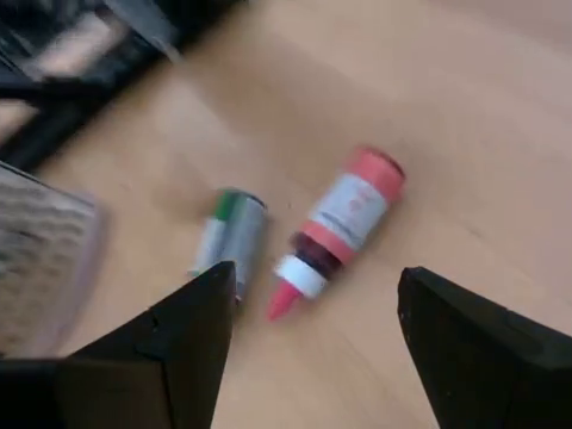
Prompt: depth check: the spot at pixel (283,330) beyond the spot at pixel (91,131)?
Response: Nope.

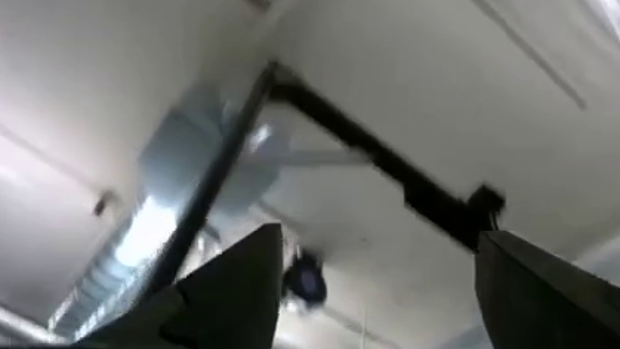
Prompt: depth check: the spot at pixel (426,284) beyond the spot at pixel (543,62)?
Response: Yep.

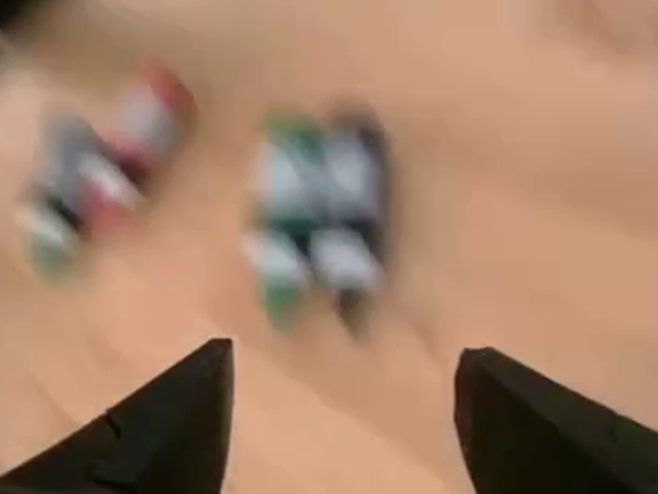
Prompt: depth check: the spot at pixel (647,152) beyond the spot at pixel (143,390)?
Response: Yep.

